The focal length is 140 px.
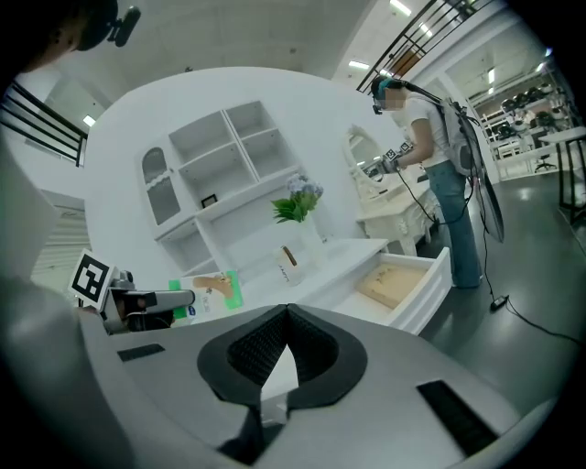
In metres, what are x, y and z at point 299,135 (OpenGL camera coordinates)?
(0.078, 0.879, -1.060)

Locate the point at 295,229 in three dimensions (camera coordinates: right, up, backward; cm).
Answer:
(3.2, 4.6, -104.1)

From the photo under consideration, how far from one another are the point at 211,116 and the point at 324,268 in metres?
1.180

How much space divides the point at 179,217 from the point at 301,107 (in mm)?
1416

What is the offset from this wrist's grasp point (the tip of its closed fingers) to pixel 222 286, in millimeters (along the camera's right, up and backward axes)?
(-114, -38, -120)

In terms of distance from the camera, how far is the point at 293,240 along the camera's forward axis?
3.397 ft

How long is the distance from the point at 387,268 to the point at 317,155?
105.2 cm

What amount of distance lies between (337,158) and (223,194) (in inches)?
40.34

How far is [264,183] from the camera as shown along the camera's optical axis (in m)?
0.785

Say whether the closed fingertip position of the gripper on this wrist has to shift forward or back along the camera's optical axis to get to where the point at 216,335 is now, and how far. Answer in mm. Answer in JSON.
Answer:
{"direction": "back", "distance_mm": 52}

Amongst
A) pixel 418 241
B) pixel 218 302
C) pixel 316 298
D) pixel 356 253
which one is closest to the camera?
pixel 218 302

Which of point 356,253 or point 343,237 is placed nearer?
point 356,253

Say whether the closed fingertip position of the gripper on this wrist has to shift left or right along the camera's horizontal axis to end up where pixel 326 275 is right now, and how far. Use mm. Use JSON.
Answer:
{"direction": "right", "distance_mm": 137}

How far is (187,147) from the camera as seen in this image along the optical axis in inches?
32.41

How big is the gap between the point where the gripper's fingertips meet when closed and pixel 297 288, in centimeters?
42.1

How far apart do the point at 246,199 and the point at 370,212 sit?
0.996 metres

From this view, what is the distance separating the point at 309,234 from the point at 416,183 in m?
1.722

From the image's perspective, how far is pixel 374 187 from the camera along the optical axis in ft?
3.866

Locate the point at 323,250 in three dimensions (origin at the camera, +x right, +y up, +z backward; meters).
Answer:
(0.133, -0.061, -0.553)

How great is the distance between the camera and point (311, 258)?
0.569 m

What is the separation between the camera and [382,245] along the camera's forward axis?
1.607ft

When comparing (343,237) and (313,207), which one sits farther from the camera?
(343,237)

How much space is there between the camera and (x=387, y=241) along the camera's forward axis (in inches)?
19.63

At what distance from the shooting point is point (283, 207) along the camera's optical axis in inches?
20.25

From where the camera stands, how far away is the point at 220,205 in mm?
752

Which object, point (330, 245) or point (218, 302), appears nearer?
point (218, 302)

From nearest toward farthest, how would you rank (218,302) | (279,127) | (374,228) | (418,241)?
(218,302) < (279,127) < (374,228) < (418,241)
